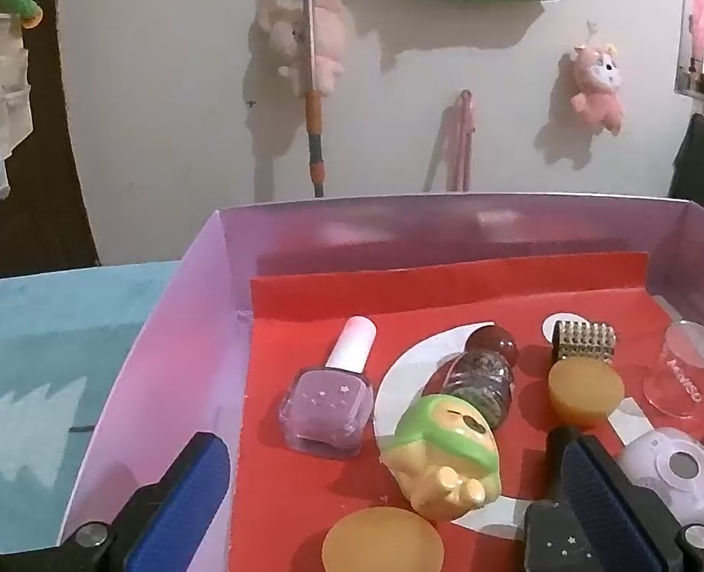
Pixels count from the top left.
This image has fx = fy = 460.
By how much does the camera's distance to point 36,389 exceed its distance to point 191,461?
125 millimeters.
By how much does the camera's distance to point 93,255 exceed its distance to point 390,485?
1059 millimeters.
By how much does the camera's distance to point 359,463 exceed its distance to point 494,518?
28 millimeters.
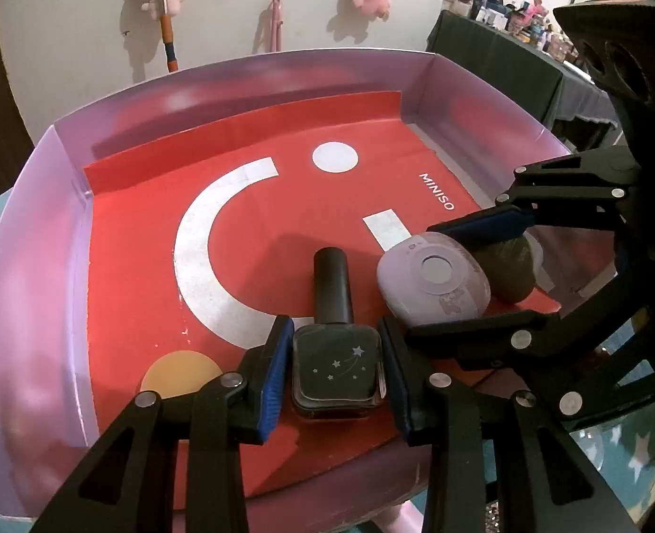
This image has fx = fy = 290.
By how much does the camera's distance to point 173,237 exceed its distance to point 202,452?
100 millimeters.
